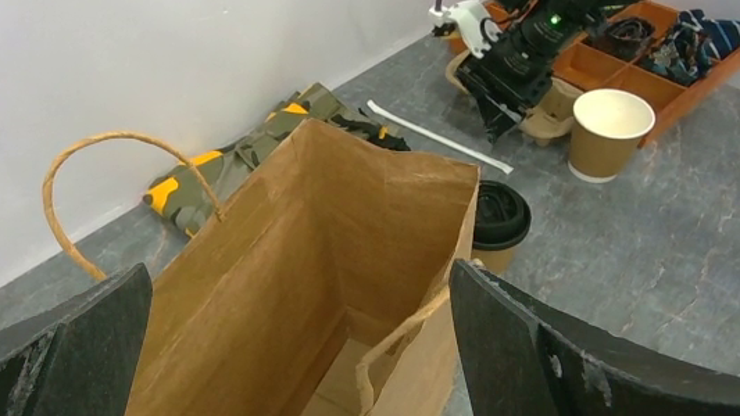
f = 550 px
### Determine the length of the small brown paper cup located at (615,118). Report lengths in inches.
Around 4.5in long.

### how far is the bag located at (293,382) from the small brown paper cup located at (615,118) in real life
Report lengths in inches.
Around 19.2in, point to point.

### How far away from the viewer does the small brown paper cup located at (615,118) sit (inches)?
25.4in.

